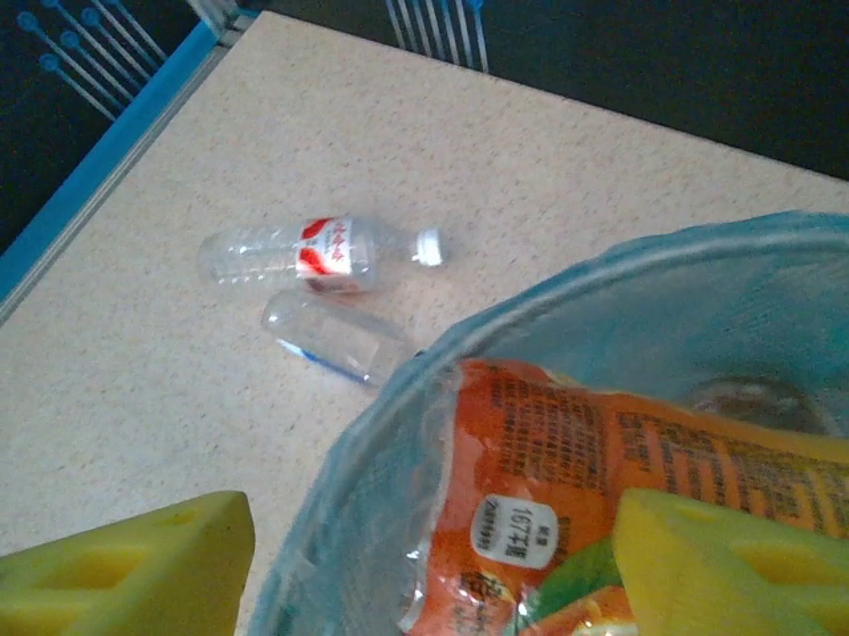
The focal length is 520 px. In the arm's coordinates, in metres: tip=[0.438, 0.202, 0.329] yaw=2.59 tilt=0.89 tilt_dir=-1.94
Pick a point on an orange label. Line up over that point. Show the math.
Orange label: at (547, 456)
Where the gripper would land: (461, 521)
Error right in the picture ≈ 0.020 m
Error up in the picture ≈ 0.013 m
Picture right, in the arm's axes = (cos(yaw), sin(yaw)) = (cos(2.59), sin(2.59)) = (-0.852, 0.524)
Picture up, in the arm's axes = (-sin(yaw), cos(yaw)) = (-0.524, -0.852)
Move = error right * picture right + error up * picture up = 0.020 * (-0.852, 0.524) + 0.013 * (-0.524, -0.852) = (-0.024, -0.001) m
Goal = tip + move = (0.438, 0.202) + (-0.024, -0.001) = (0.414, 0.201) m
Length of the move = sqrt((-0.024)^2 + (-0.001)^2) = 0.024 m
Lined up before the move (within 0.02 m)? 0.024 >= 0.02, so no
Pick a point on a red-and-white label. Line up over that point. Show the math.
Red-and-white label: at (325, 268)
Where the gripper would land: (461, 521)
Error right in the picture ≈ -0.150 m
Error up in the picture ≈ 0.211 m
Picture right, in the arm's axes = (cos(yaw), sin(yaw)) = (cos(2.59), sin(2.59)) = (-0.852, 0.524)
Picture up, in the arm's axes = (-sin(yaw), cos(yaw)) = (-0.524, -0.852)
Move = error right * picture right + error up * picture up = -0.150 * (-0.852, 0.524) + 0.211 * (-0.524, -0.852) = (0.017, -0.258) m
Goal = tip + move = (0.438, 0.202) + (0.017, -0.258) = (0.455, -0.056) m
Length of the move = sqrt(0.017^2 + (-0.258)^2) = 0.259 m
Lined up before the move (within 0.02 m)? 0.259 >= 0.02, so no
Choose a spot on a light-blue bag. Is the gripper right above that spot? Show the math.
Light-blue bag: at (673, 312)
Where the gripper would land: (461, 521)
Error right in the picture ≈ 0.061 m
Error up in the picture ≈ 0.057 m
Picture right, in the arm's axes = (cos(yaw), sin(yaw)) = (cos(2.59), sin(2.59)) = (-0.852, 0.524)
Picture up, in the arm's axes = (-sin(yaw), cos(yaw)) = (-0.524, -0.852)
Move = error right * picture right + error up * picture up = 0.061 * (-0.852, 0.524) + 0.057 * (-0.524, -0.852) = (-0.082, -0.017) m
Goal = tip + move = (0.438, 0.202) + (-0.082, -0.017) = (0.356, 0.185) m
Length of the move = sqrt((-0.082)^2 + (-0.017)^2) = 0.084 m
Lined up (within 0.02 m)? 0.084 >= 0.02, so no
